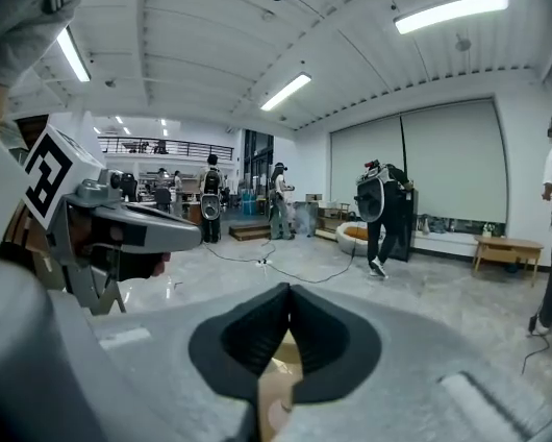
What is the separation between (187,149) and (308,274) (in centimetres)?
1019.9

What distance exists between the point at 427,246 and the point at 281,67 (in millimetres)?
3875

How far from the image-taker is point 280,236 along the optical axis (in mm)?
3666

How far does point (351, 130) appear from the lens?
10.776 ft

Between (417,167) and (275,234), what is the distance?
3.28 metres

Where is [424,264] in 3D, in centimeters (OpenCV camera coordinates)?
(218.5, 70.0, 176.0)

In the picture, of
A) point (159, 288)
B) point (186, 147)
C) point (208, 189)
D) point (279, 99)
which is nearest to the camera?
point (159, 288)

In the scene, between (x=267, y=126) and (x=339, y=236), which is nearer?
(x=339, y=236)

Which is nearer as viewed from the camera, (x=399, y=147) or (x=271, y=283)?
(x=271, y=283)

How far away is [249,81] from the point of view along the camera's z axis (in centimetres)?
228.7

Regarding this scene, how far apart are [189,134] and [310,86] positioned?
8.91 meters

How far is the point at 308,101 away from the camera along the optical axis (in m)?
2.90

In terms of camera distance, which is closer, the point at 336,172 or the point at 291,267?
the point at 291,267

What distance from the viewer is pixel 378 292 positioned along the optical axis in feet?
4.51

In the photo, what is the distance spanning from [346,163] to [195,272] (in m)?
3.89

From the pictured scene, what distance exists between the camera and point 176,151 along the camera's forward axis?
8.26m

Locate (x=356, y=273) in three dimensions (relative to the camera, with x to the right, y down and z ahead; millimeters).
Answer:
(1022, 692, 1835)

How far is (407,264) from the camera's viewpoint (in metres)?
1.86

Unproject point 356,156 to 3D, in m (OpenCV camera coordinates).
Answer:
(1.936, -1.520, 3.293)

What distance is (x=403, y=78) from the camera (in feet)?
5.18

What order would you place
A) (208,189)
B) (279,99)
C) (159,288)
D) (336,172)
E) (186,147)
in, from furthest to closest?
(186,147) > (336,172) > (208,189) > (279,99) > (159,288)

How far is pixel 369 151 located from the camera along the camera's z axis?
3.02 meters

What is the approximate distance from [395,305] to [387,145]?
308.9 cm
